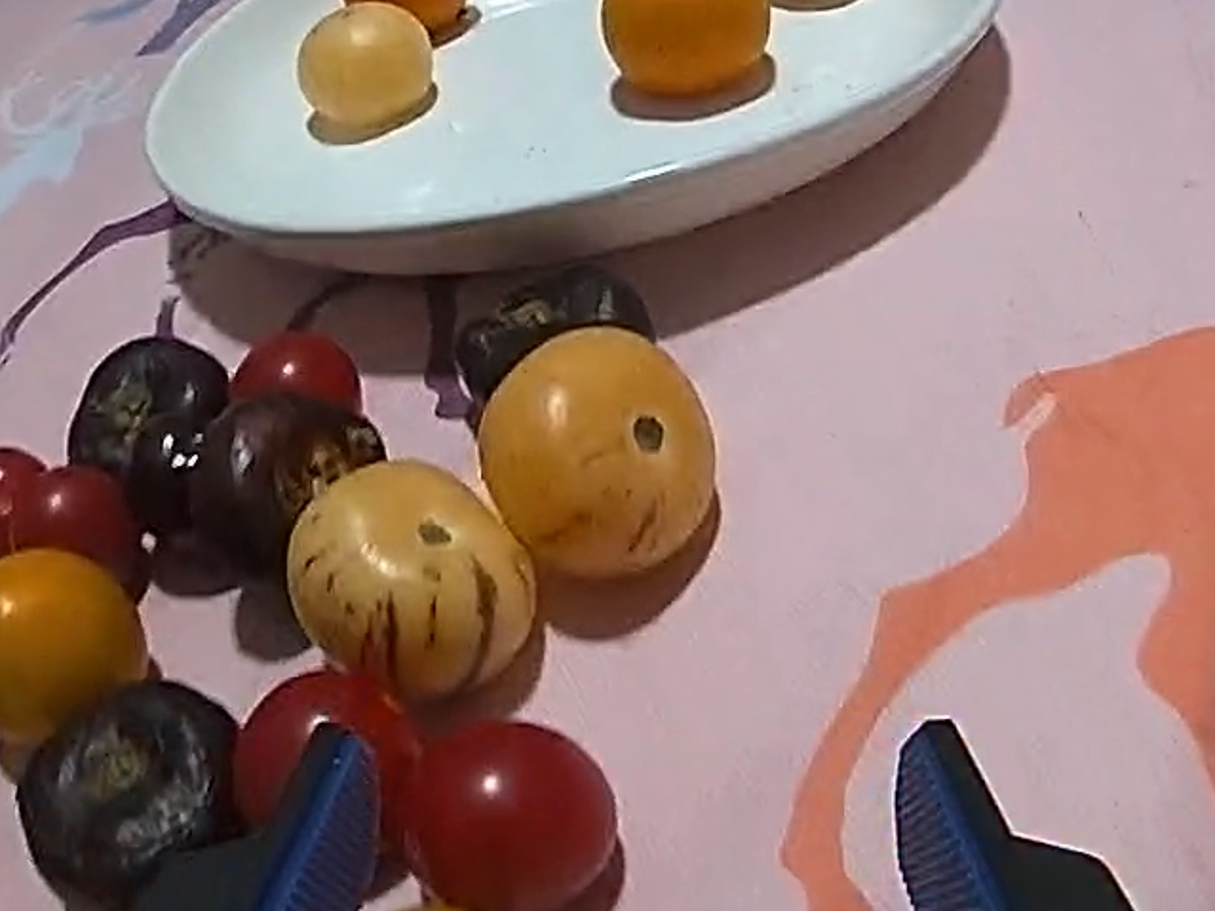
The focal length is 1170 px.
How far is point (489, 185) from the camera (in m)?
0.305
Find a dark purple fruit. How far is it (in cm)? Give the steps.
Pixel: (278, 447)
Edges: (209, 542), (330, 405)
Apparent span = √((330 − 209)² + (542 − 405)²) = 183 px
Real span ≈ 3.3 cm
Distance from the camera = focal length × real span ÷ apparent span = 1170 × 3.3 ÷ 183 = 21.1 cm
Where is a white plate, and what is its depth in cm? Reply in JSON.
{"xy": [533, 147], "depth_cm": 31.6}
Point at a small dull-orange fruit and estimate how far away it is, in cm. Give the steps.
Pixel: (681, 10)
Edges: (601, 19), (769, 19)
Apparent span = 769 − 601 = 168 px
Real span ≈ 4.5 cm
Distance from the camera = focal length × real span ÷ apparent span = 1170 × 4.5 ÷ 168 = 31.3 cm
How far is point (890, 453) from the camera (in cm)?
21.5
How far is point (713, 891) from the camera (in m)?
0.160
